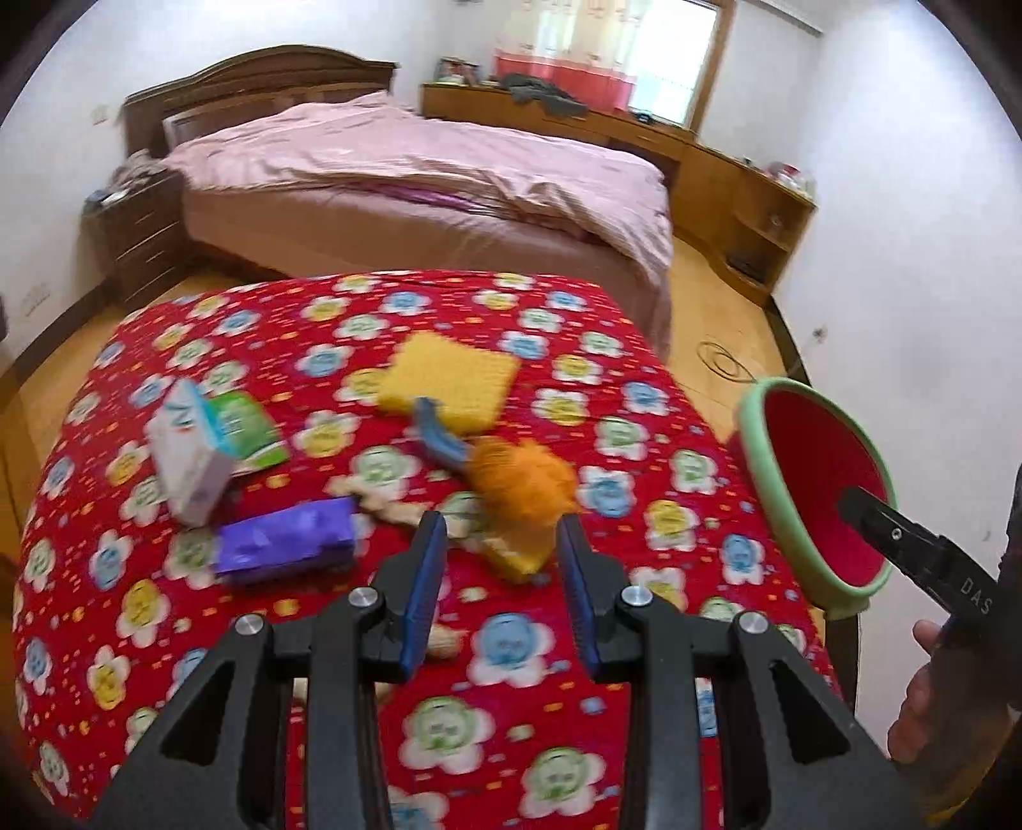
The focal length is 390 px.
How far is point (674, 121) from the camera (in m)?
2.390
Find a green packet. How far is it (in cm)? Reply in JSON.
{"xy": [257, 442], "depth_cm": 19.6}
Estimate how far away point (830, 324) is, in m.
1.257
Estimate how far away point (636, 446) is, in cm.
26.5
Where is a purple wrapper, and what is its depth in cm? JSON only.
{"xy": [303, 537], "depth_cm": 16.3}
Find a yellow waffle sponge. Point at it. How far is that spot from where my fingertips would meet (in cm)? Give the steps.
Where the fingertips would meet: at (505, 524), depth ≈ 13.1 cm
Yellow waffle sponge: at (466, 382), depth ≈ 25.9 cm
Forward = object depth − fingertip depth = 25.9 − 13.1 = 12.8 cm
Right of the fingertips ≈ -2.6 cm
Down from the fingertips ≈ -6.1 cm
Distance = √(forward² + right² + down²) = √(12.8² + (-2.6)² + (-6.1)²) = 14.4 cm
